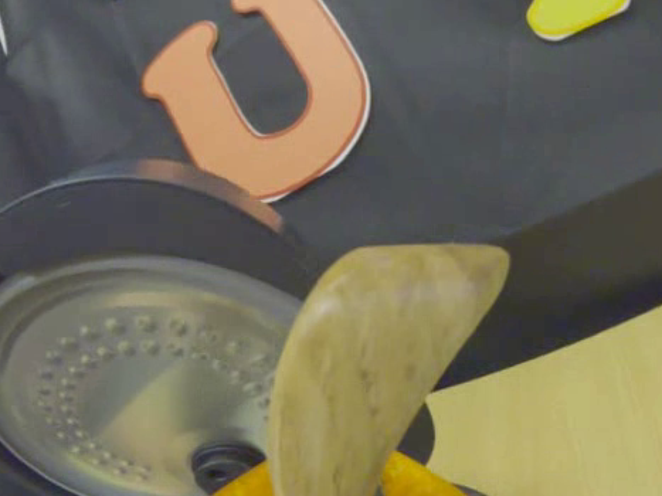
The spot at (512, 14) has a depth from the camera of 16.5 inches.
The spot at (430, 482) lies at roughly 4.2 inches from the camera.
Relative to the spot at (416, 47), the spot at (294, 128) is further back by 4.2 inches.
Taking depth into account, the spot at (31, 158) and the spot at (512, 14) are 33.2 inches apart.
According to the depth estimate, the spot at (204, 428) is 7.2 inches from the camera.
